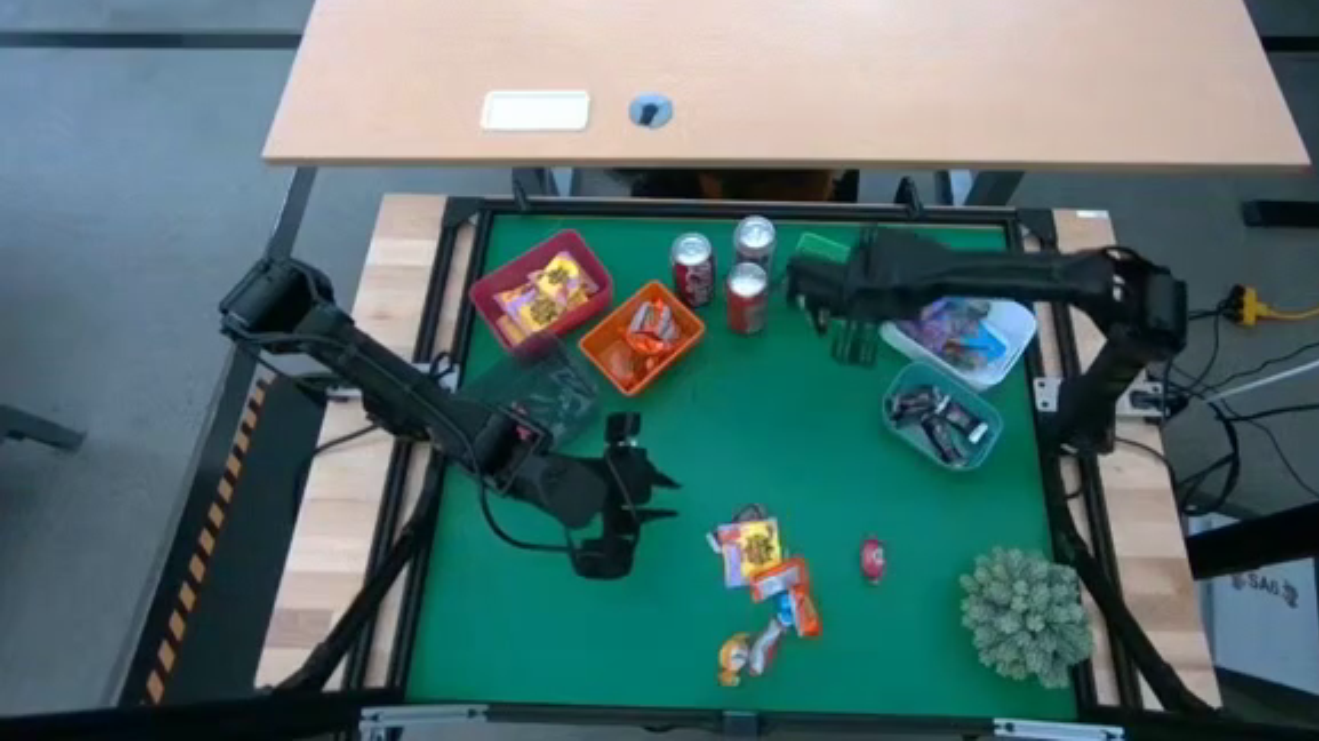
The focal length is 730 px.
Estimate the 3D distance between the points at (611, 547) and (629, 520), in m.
0.039
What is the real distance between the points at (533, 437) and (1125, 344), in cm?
58.8
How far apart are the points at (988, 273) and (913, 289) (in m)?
0.073
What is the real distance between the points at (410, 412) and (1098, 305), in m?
0.658
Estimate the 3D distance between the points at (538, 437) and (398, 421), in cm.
26.5
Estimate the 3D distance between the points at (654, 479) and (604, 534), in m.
0.085
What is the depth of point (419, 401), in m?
0.707
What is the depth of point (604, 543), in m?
0.794
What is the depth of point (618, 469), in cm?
77.6
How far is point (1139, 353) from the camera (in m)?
0.700
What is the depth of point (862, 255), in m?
0.797
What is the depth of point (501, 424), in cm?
73.3
